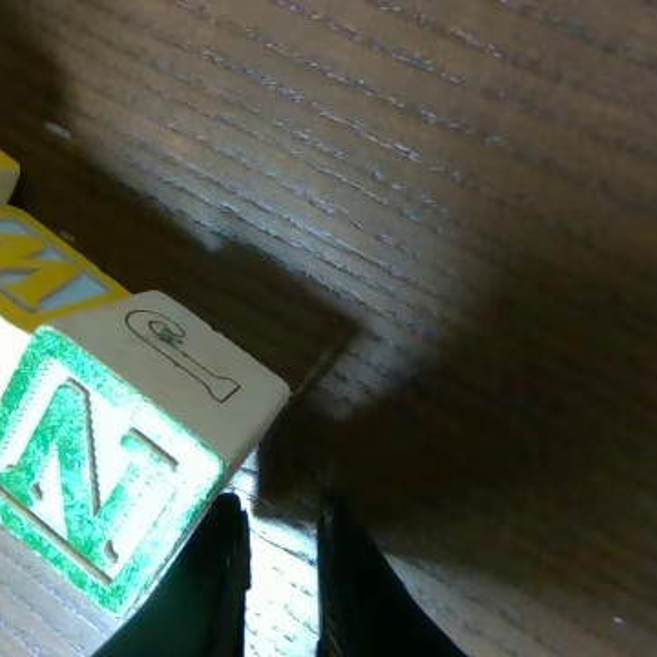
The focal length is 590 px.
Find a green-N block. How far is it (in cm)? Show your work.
Location: (95, 475)
Edges: (0, 404), (178, 544)
Span in the image = sqrt((178 - 0)^2 + (544 - 404)^2) = 226 px
True span: about 2.9 cm
Depth = focal length * true span / span in the image = 590 * 2.9 / 226 = 7.6 cm
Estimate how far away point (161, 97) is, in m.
0.093
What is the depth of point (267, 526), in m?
0.102
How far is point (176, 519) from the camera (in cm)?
7.1
